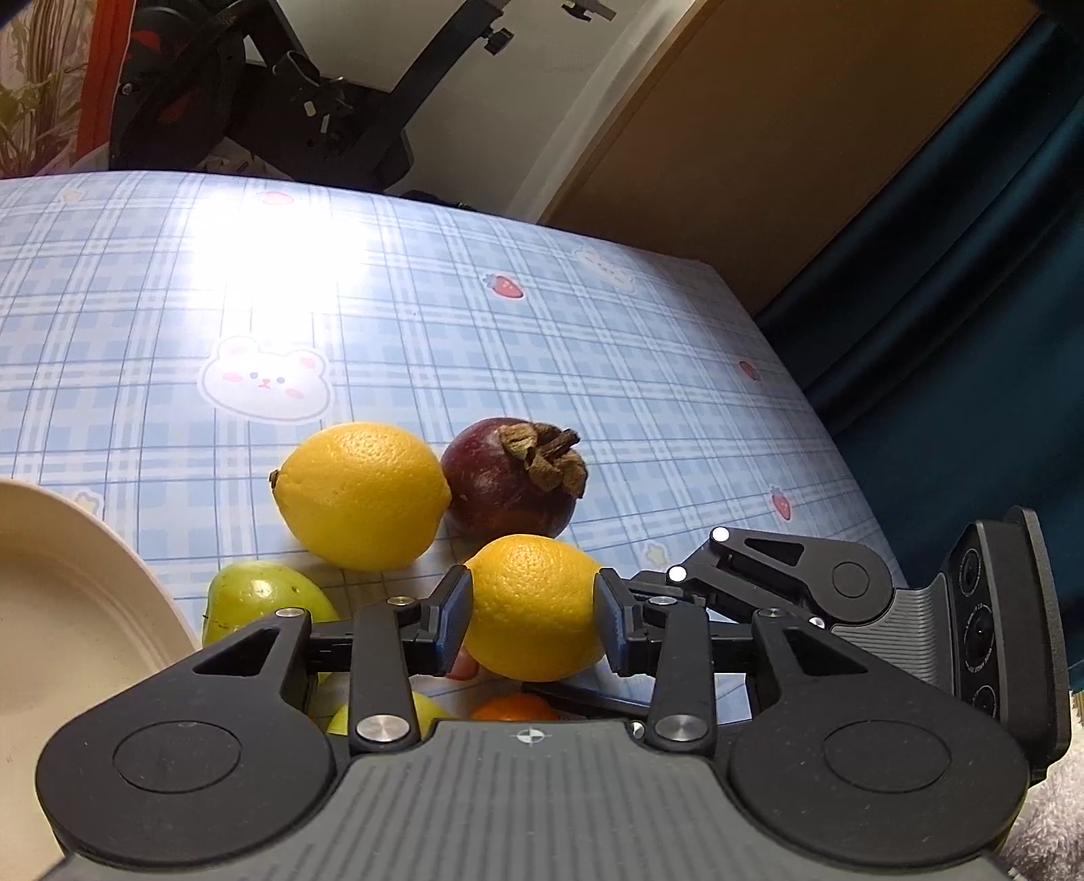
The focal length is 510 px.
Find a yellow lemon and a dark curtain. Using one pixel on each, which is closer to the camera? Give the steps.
Yellow lemon: pixel (534, 602), depth ≈ 14.7 cm
Dark curtain: pixel (949, 305), depth ≈ 42.8 cm
Depths: 14.7 < 42.8
Closer: yellow lemon
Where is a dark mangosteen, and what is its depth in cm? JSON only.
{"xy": [509, 478], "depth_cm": 19.4}
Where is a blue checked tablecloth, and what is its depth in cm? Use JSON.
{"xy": [406, 325], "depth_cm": 27.6}
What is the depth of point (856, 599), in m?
0.174
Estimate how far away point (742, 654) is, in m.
0.091
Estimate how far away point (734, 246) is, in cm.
56.9
